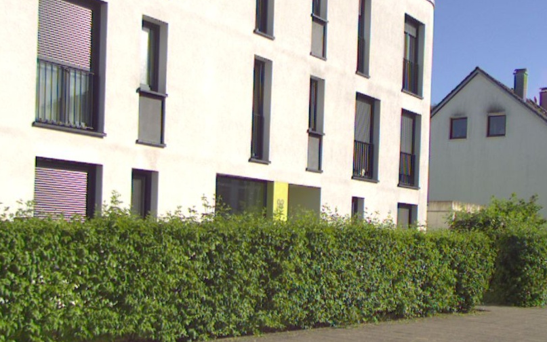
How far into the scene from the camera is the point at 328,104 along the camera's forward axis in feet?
59.3

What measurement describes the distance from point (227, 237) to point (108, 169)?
457 centimetres

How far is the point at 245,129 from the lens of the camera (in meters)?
15.4

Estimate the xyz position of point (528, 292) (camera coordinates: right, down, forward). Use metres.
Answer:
(5.43, 2.50, 14.59)

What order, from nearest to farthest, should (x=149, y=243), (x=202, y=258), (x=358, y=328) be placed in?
1. (x=149, y=243)
2. (x=202, y=258)
3. (x=358, y=328)

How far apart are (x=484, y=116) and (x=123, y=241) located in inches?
1354

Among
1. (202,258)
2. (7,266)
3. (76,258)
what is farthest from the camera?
(202,258)

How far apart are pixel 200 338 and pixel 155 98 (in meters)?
6.28

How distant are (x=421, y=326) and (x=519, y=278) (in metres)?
5.62

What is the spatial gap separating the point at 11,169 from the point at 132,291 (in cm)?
434

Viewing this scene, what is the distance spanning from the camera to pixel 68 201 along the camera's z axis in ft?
38.6

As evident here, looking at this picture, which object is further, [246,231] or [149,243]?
[246,231]

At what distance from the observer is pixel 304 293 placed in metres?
9.54

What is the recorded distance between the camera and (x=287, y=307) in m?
9.28

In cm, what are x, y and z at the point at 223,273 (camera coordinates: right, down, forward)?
(-64, 125, 844)

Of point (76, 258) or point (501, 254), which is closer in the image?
point (76, 258)

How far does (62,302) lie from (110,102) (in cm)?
594

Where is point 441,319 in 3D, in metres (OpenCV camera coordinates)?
(2.73, 2.34, 10.98)

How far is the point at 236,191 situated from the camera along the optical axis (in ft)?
56.0

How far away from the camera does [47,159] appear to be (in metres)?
11.4

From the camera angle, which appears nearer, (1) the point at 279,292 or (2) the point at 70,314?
(2) the point at 70,314

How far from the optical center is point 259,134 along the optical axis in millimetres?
16194

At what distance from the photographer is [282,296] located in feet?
30.4
